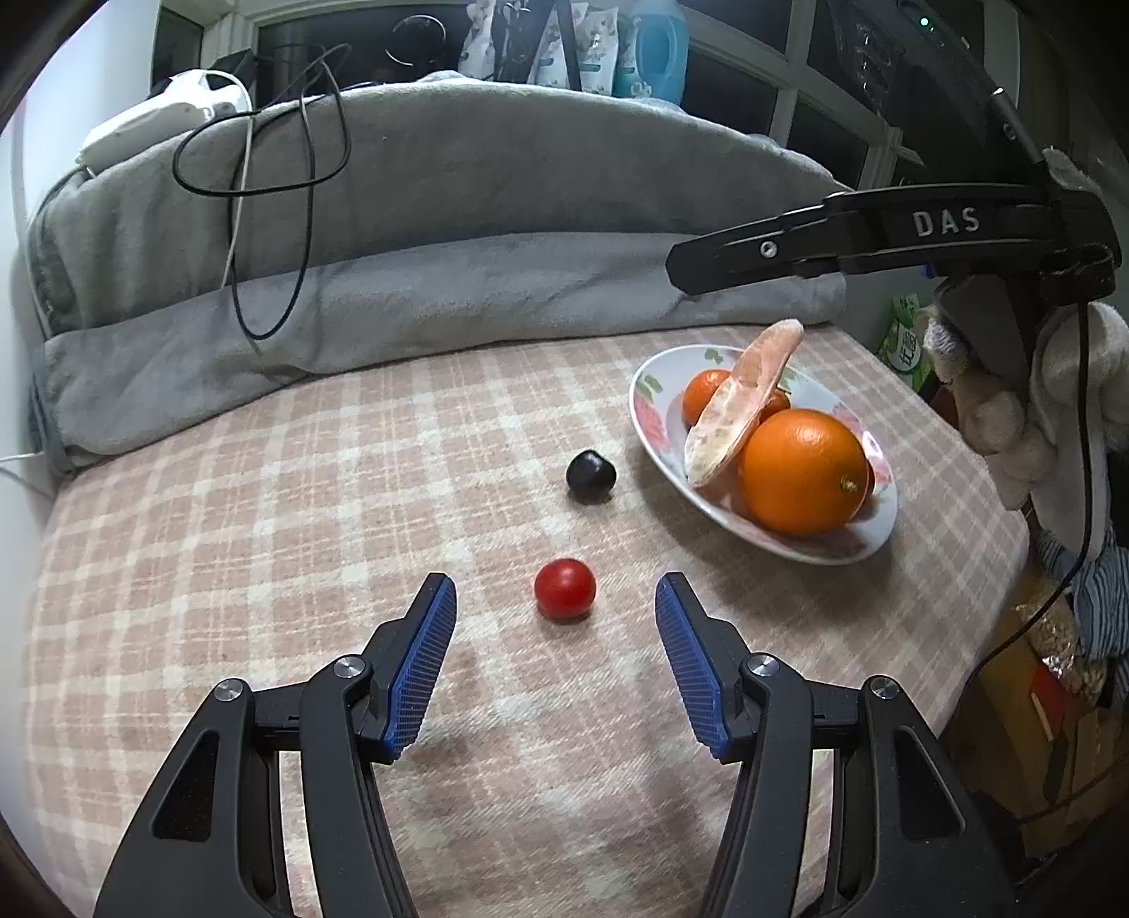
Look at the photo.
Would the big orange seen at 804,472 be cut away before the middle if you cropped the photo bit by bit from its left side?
No
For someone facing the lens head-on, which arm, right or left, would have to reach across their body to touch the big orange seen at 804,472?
Right
